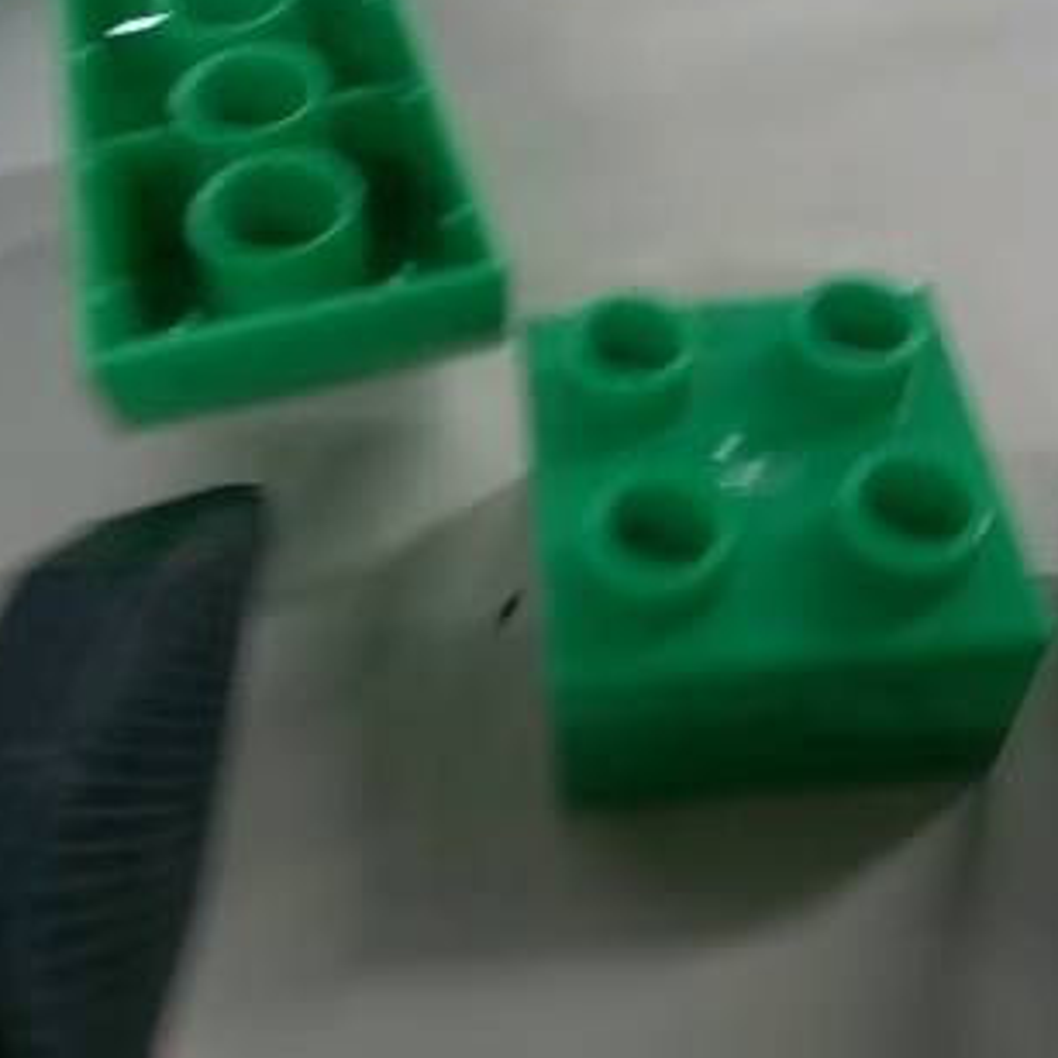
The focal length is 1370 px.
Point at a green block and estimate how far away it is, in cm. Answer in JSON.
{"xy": [794, 597], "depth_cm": 8.8}
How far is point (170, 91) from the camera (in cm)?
12.4
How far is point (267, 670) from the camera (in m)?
0.107
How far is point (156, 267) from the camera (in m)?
0.113
